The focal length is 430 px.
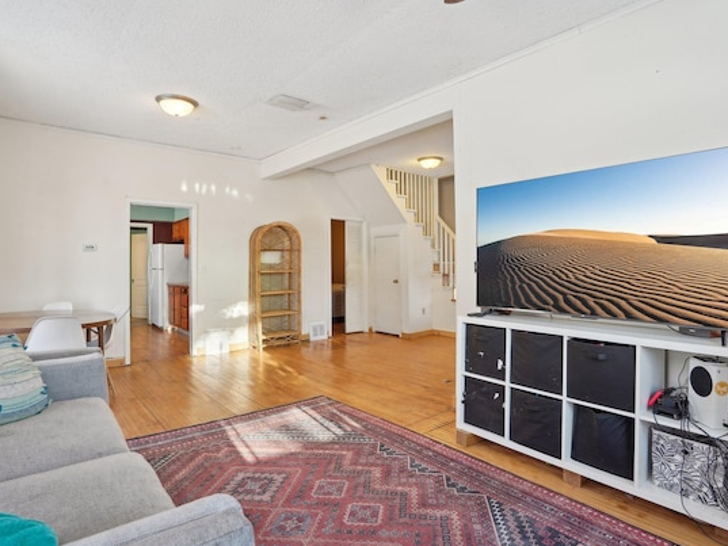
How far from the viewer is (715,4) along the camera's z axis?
2.20 metres

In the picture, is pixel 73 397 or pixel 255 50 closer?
pixel 73 397

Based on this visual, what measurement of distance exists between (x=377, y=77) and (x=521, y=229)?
1.69 m

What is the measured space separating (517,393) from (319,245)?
15.5ft

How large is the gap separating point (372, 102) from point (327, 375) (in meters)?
2.78

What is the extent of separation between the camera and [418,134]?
488 centimetres

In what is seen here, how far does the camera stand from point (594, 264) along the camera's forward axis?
7.93 feet

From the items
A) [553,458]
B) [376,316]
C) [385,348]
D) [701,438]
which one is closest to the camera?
[701,438]

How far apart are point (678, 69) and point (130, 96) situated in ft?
13.3

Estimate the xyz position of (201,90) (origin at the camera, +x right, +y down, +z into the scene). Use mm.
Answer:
(-1407, -1580, 3624)

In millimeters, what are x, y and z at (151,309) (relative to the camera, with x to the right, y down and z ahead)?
(-4286, 735, 8443)

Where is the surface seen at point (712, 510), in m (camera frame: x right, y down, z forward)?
(1.51, 1.03, 1.89)

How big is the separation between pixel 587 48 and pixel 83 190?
5.02 m

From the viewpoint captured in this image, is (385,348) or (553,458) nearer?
(553,458)

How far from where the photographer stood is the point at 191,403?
12.0 feet

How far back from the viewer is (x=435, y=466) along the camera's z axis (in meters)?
2.52

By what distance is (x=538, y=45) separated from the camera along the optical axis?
112 inches

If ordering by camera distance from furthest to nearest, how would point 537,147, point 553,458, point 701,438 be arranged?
point 537,147
point 553,458
point 701,438

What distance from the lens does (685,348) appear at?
1915 millimetres

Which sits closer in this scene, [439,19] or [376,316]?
[439,19]

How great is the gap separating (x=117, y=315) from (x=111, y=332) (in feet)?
1.23

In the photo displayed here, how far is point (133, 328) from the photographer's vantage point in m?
7.91

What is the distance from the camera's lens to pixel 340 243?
9.03 m
